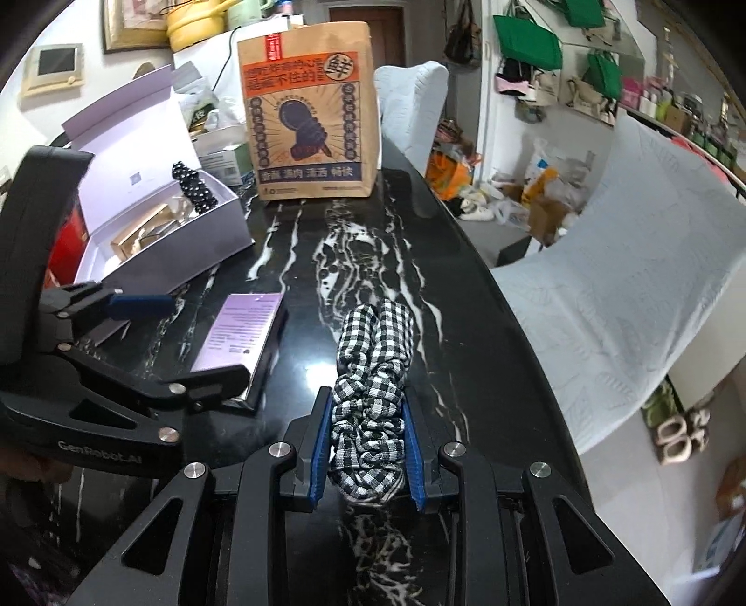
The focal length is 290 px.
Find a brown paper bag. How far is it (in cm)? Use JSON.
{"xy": [308, 117], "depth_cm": 27.1}
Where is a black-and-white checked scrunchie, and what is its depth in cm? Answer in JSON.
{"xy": [373, 364], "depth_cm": 11.8}
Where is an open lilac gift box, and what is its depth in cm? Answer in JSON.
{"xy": [173, 252], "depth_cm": 23.1}
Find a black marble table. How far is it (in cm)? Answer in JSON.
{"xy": [364, 243], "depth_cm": 27.6}
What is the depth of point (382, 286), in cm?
23.3
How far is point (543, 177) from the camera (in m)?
1.45
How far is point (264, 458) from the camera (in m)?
0.07
